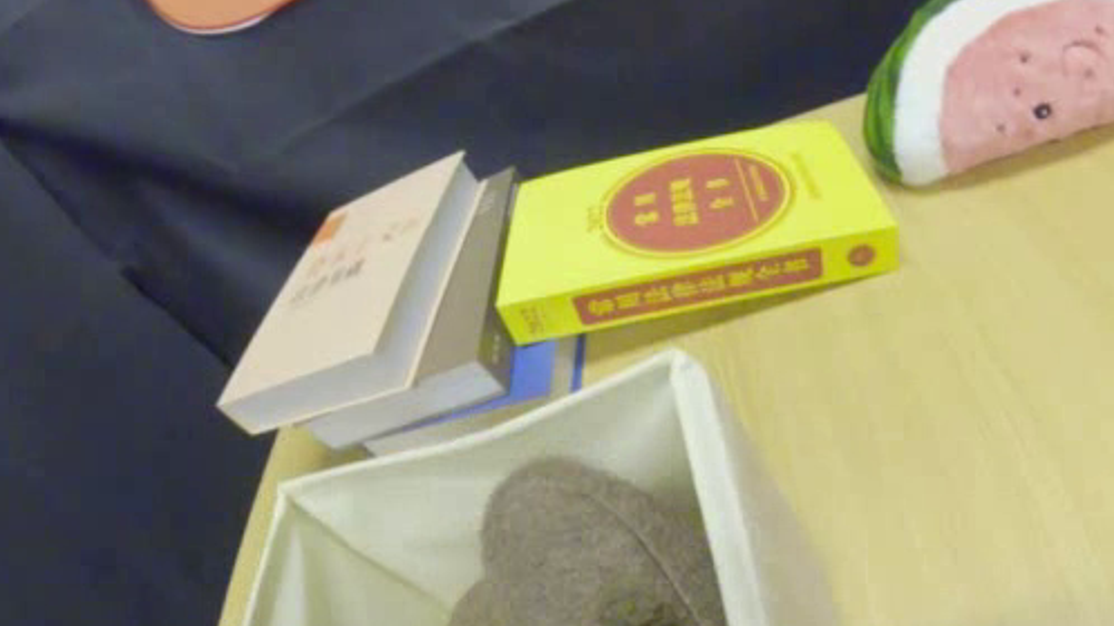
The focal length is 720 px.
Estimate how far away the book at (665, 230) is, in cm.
51.1
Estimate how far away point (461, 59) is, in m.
0.705
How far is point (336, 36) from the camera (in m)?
0.670
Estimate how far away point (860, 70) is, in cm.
72.4
